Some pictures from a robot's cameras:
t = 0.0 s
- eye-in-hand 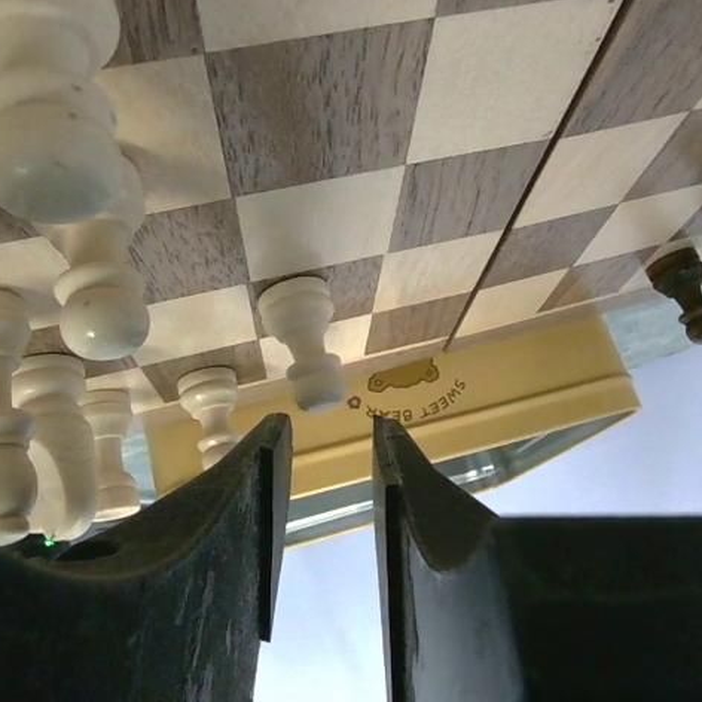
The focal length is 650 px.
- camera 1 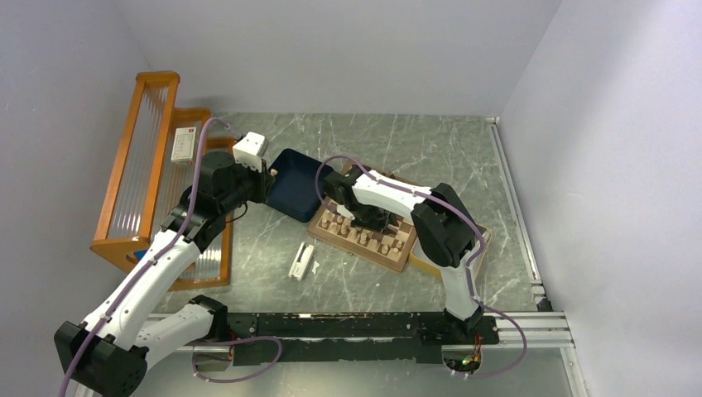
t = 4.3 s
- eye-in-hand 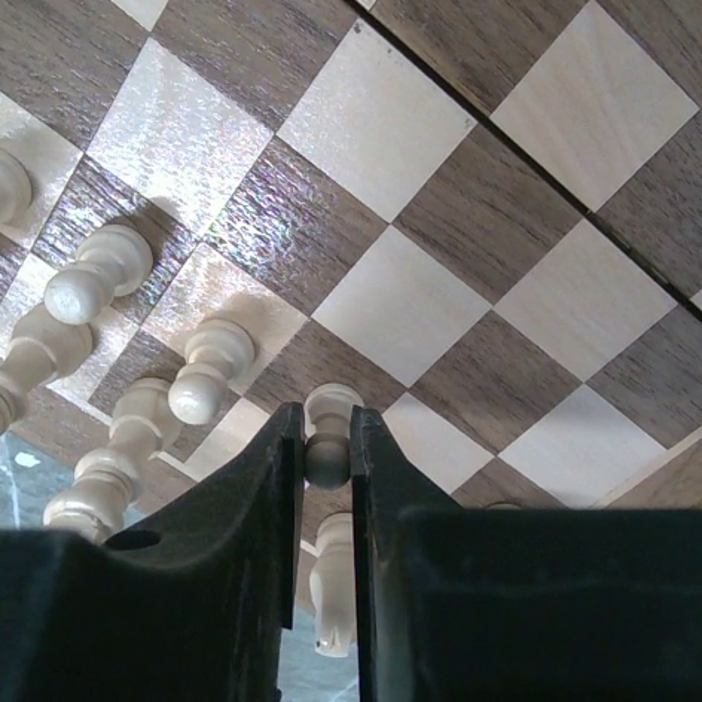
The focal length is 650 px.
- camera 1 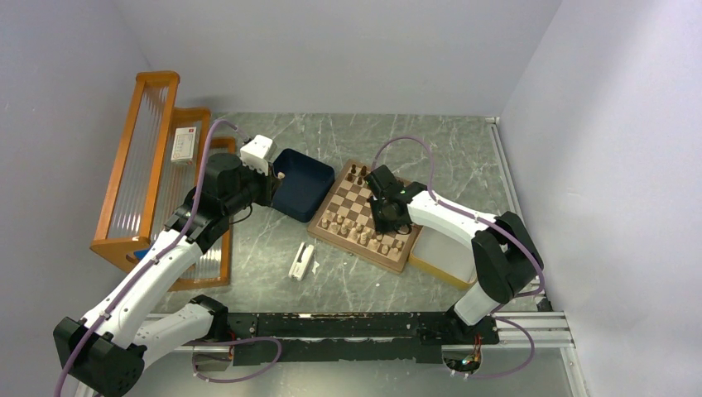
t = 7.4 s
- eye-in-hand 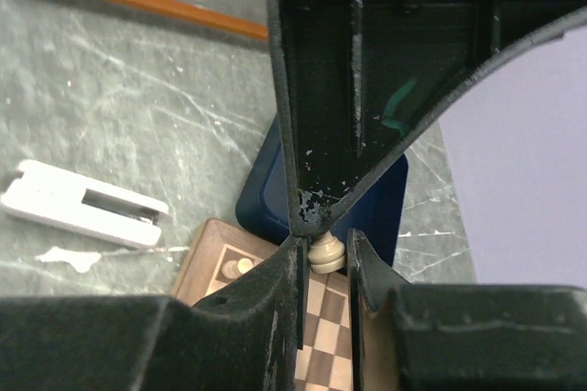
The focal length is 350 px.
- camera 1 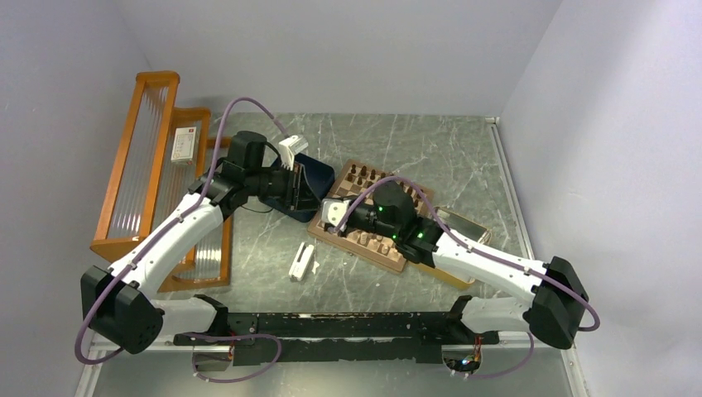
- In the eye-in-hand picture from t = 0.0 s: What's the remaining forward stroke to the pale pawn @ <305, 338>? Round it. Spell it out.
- one centimetre
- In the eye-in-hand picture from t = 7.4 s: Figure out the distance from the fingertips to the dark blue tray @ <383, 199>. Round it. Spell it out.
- thirty-five centimetres
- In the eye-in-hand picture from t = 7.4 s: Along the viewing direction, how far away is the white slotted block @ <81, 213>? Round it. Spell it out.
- twenty-six centimetres
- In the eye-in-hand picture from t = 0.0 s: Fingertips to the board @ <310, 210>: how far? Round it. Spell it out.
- five centimetres
